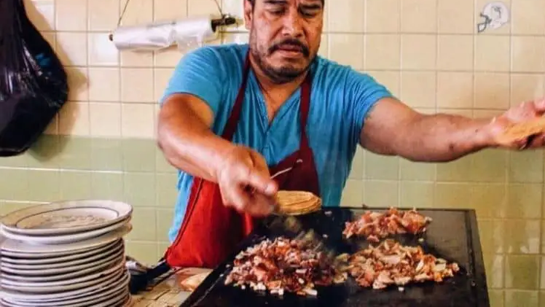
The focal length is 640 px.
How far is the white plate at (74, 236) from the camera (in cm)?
114.0
